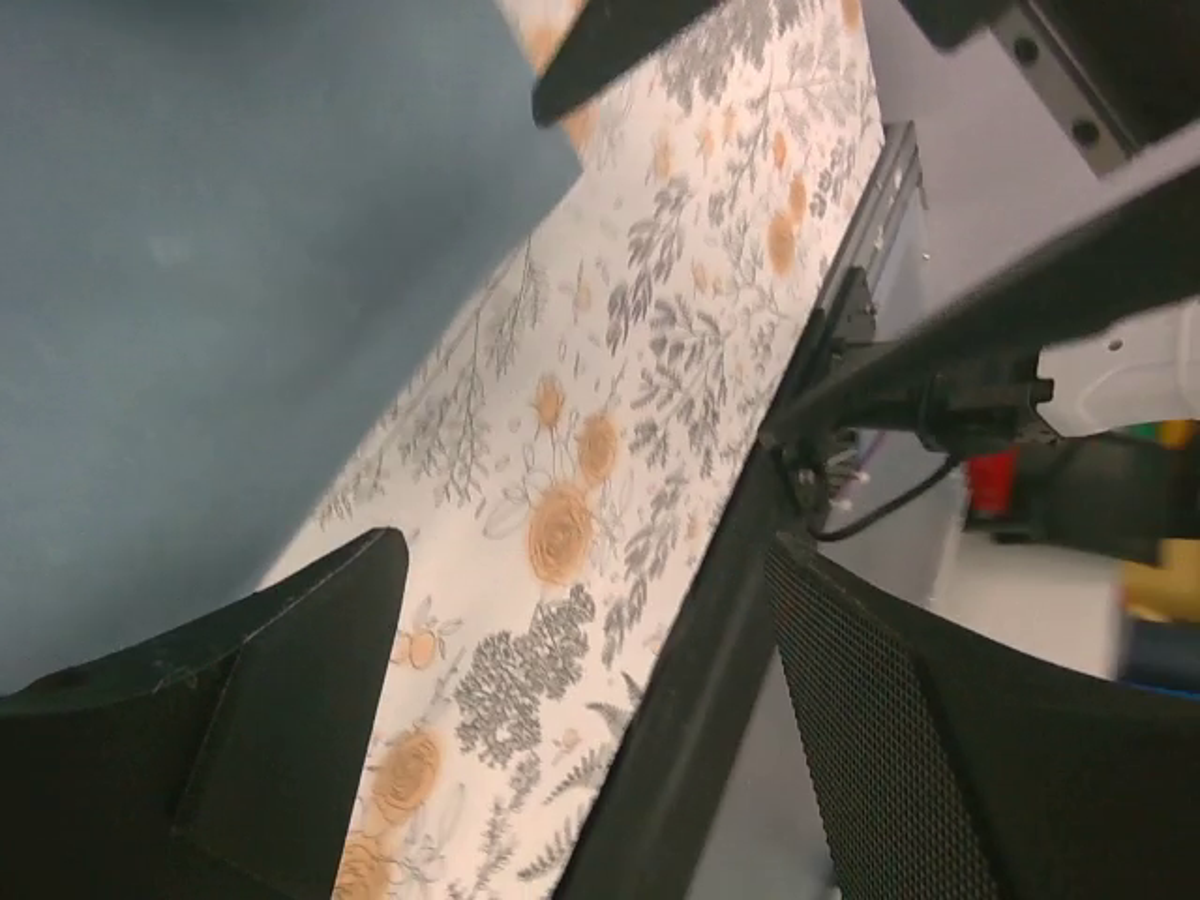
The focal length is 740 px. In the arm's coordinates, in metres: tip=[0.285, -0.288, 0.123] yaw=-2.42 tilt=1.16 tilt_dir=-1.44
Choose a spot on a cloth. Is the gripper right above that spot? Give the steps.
Cloth: pixel (555, 460)
Going straight down, the gripper lands at: (311, 516)
Error right in the picture ≈ 0.107 m
Error up in the picture ≈ 0.015 m
Picture right, in the arm's axes = (cos(yaw), sin(yaw)) = (cos(-2.42), sin(-2.42)) = (-0.751, -0.661)
Picture up, in the arm's axes = (-sin(yaw), cos(yaw)) = (0.661, -0.751)
Move = error right × picture right + error up × picture up = 0.107 × (-0.751, -0.661) + 0.015 × (0.661, -0.751) = (-0.070, -0.082) m
Goal = tip + move = (0.285, -0.288) + (-0.070, -0.082) = (0.215, -0.370) m
Distance to move = √((-0.070)² + (-0.082)²) = 0.108 m
Lined up (within 0.02 m)? 0.108 ≥ 0.02, so no
